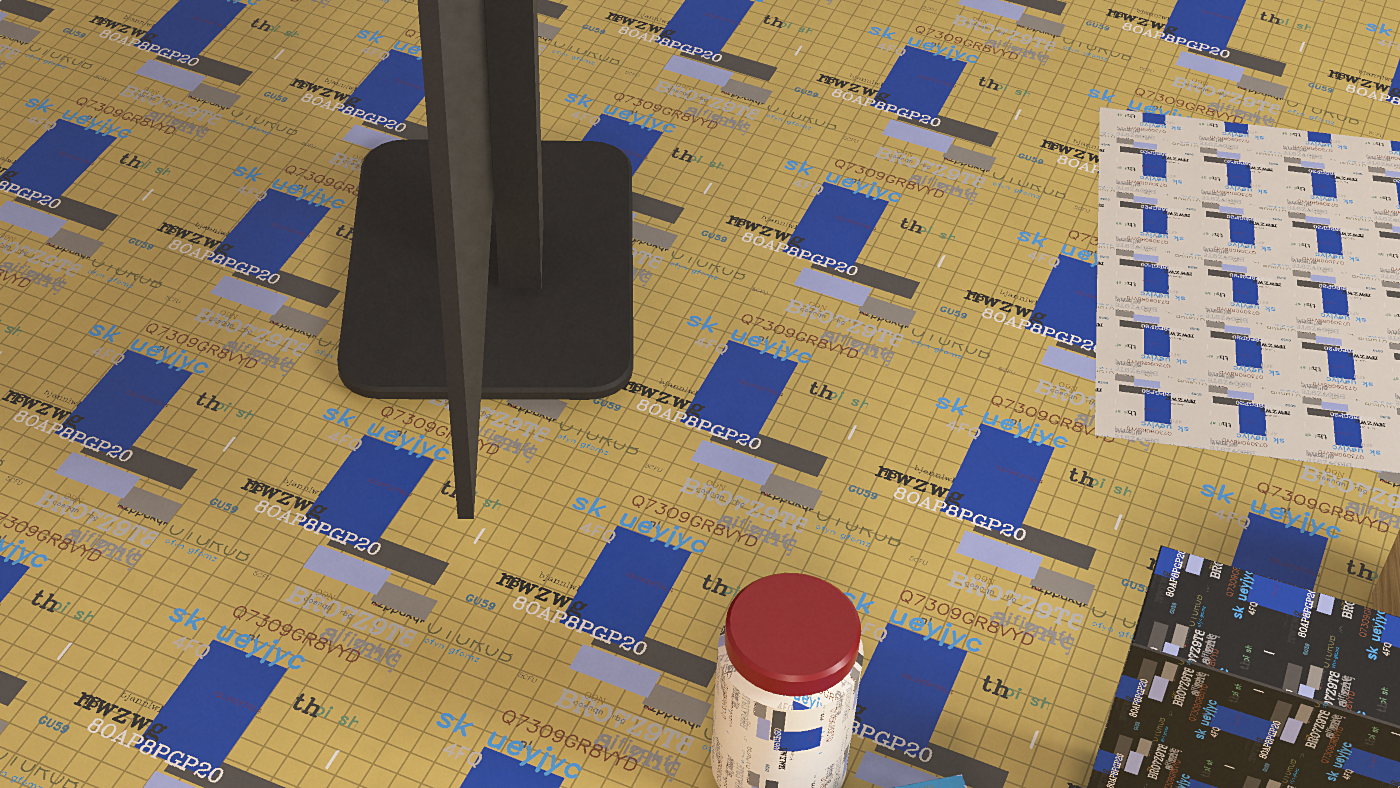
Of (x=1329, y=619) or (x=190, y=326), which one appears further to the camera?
(x=190, y=326)

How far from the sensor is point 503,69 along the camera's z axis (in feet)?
3.732

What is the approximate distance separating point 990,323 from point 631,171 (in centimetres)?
24.8

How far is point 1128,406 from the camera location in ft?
4.008

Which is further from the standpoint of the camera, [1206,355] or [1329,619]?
[1206,355]

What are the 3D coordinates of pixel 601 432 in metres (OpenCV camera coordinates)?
(-0.056, 0.022, 1.194)

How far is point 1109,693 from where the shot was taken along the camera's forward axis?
1084 mm

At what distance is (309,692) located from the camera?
3.502 feet

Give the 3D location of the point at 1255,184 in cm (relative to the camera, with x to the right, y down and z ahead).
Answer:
(35.6, -13.4, 135.9)

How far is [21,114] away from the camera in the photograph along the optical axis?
4.480 ft

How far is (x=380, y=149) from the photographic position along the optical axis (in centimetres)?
133.9

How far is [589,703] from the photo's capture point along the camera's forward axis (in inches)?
42.07

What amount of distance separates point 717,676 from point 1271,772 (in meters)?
0.251

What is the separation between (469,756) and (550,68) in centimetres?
54.3

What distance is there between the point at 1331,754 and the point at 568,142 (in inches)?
25.61

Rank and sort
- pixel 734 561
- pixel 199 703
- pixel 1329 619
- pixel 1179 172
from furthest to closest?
1. pixel 1179 172
2. pixel 734 561
3. pixel 199 703
4. pixel 1329 619

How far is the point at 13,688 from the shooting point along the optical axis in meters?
1.063
